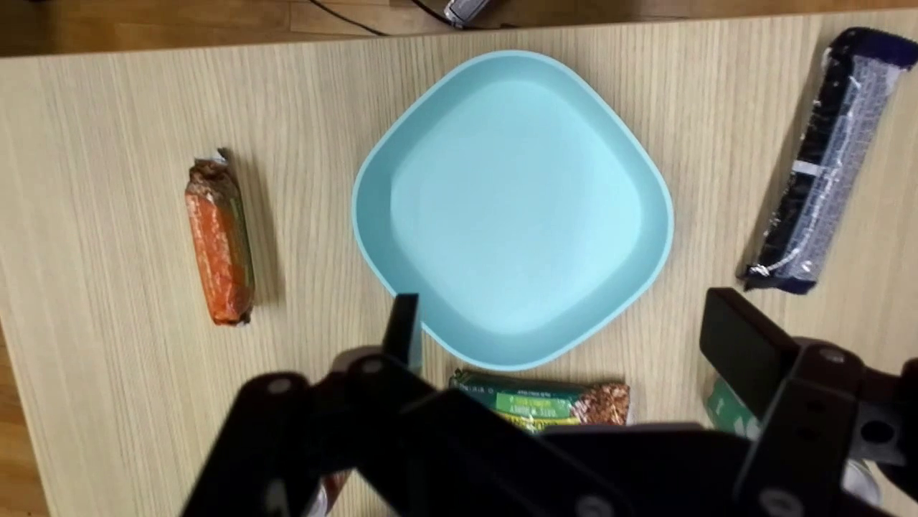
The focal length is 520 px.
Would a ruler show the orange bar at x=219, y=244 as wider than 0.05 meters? no
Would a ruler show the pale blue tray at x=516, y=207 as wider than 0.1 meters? yes
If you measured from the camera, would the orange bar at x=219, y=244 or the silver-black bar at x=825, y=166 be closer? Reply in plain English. Of the silver-black bar at x=825, y=166 and the orange bar at x=219, y=244, the one nearer the lens is the silver-black bar.
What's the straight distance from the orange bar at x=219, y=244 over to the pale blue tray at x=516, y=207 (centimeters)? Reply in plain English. The orange bar at x=219, y=244 and the pale blue tray at x=516, y=207 are 20.9 centimeters apart.
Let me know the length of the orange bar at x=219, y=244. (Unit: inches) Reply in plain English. The maximum extent of the orange bar at x=219, y=244 is roughly 4.7 inches.
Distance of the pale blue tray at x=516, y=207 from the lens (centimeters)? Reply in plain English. From where the picture was taken, the pale blue tray at x=516, y=207 is about 36.4 centimeters away.
